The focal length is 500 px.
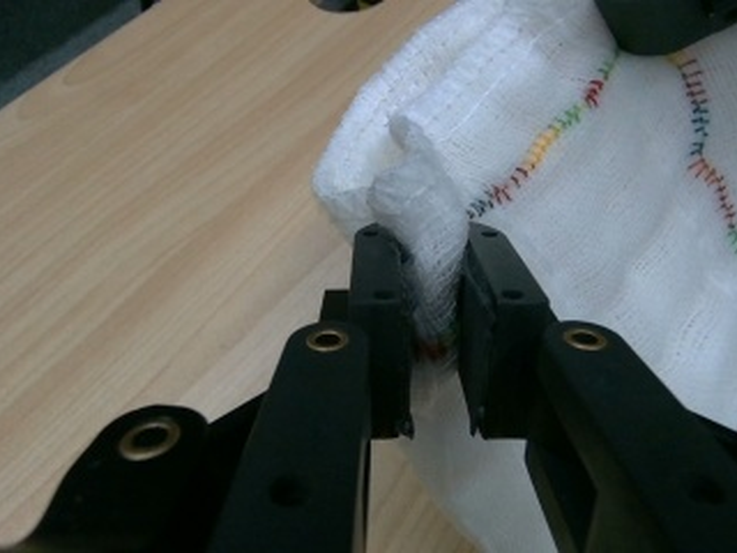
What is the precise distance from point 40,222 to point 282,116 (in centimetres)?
11.2

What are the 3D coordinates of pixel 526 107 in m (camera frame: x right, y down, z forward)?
(0.034, -0.036, 0.104)

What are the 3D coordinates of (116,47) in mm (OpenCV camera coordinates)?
(-132, -121, 266)

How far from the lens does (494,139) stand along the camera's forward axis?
0.336 feet

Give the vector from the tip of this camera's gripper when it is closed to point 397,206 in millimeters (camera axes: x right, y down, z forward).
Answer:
(-10, -19, -23)

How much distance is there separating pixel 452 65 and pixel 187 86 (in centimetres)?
18.2

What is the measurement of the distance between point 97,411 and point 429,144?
145mm

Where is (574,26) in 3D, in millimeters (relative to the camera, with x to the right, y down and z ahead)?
(45, -54, 105)

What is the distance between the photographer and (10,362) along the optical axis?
18.4 centimetres

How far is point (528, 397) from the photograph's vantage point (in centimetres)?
7.5

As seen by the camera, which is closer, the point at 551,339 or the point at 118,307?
the point at 551,339

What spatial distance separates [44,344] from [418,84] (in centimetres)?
16.4

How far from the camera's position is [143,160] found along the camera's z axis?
225 millimetres

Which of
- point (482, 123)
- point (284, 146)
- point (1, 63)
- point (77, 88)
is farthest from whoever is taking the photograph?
point (1, 63)

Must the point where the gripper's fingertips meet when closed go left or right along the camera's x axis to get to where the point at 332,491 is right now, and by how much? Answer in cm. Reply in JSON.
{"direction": "left", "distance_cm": 1.9}

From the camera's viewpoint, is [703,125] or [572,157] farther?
[703,125]

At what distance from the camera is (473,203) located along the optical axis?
0.10 m

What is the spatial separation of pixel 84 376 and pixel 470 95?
16.0 centimetres

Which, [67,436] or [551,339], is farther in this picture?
[67,436]

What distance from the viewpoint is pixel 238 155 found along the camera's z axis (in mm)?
220

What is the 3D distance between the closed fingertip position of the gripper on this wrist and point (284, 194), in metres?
0.11

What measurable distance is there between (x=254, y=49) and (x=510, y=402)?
236mm

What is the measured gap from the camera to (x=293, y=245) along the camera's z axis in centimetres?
19.5

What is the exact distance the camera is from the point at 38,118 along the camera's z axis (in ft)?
0.81

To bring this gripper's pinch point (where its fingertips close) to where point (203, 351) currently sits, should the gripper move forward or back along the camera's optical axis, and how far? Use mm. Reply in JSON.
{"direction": "forward", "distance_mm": 65}

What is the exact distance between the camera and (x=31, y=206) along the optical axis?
219mm

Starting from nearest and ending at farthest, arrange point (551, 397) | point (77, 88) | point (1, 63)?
point (551, 397) → point (77, 88) → point (1, 63)
